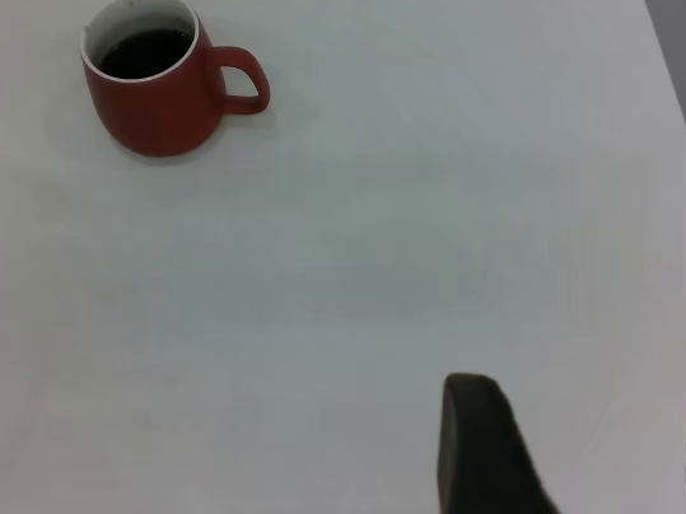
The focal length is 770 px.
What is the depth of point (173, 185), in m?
0.558
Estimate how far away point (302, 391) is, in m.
0.481
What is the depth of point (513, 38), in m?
0.609
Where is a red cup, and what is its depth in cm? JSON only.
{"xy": [163, 113], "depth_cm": 52.6}
